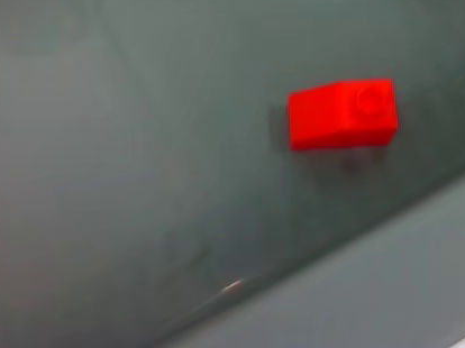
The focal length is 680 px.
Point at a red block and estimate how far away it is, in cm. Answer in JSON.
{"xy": [342, 115], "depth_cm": 19.7}
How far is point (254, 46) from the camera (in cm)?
23.1
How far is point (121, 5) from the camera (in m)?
0.23
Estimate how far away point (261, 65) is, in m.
0.23
